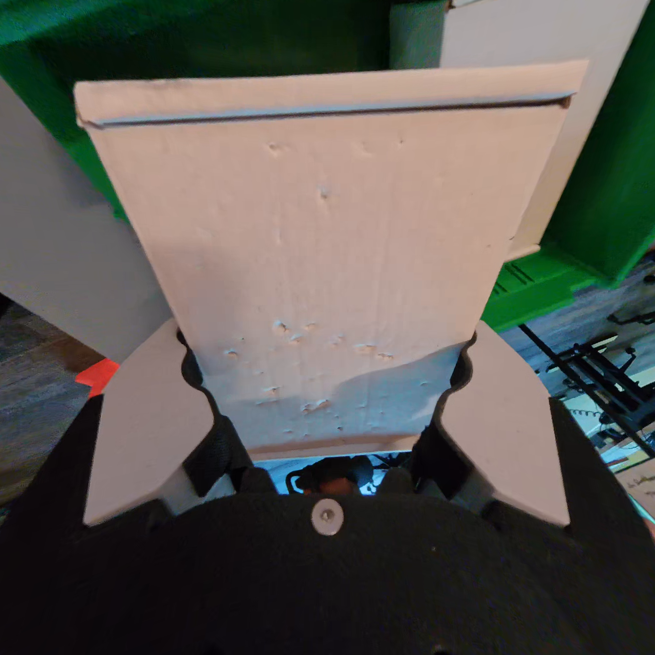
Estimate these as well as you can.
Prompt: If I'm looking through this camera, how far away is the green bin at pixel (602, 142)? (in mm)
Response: 182 mm.

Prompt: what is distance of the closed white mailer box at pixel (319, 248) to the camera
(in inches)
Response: 3.1 in.

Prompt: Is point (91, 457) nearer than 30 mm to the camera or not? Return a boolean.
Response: False

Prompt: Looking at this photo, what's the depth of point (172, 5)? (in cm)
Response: 10.6 cm.

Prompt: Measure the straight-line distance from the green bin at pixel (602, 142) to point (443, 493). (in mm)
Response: 250 mm.

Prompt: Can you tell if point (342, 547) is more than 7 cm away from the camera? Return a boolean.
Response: False

